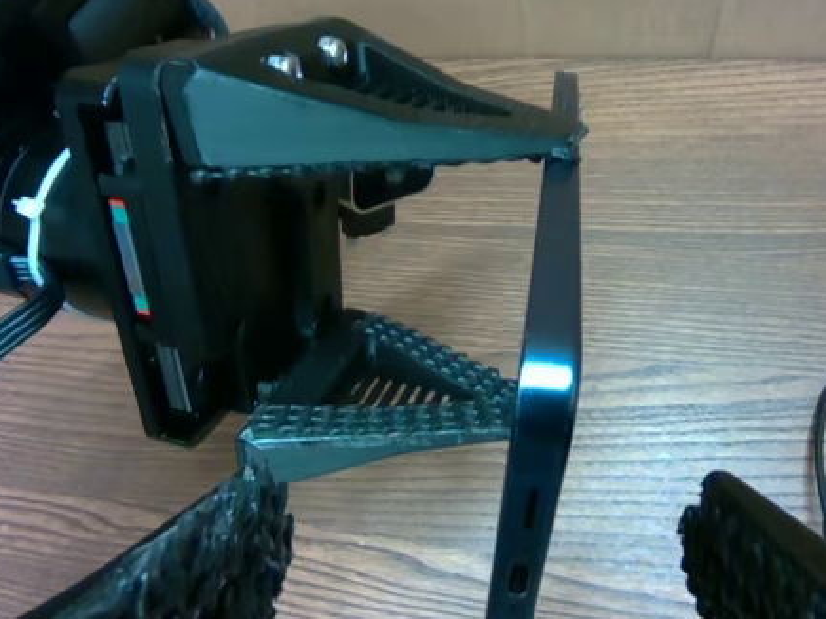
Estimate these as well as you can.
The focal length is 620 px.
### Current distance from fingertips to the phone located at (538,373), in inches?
The phone located at (538,373) is 1.2 inches away.

